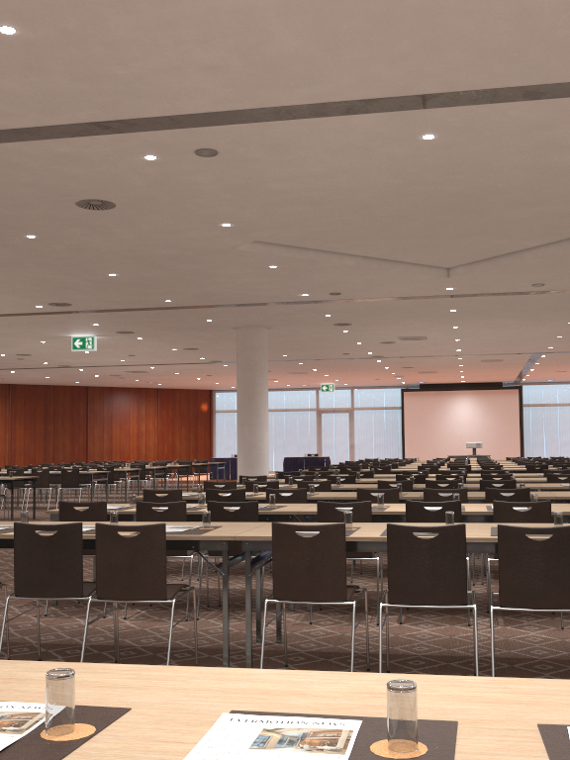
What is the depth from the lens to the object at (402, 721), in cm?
157.4
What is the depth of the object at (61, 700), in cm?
168.7
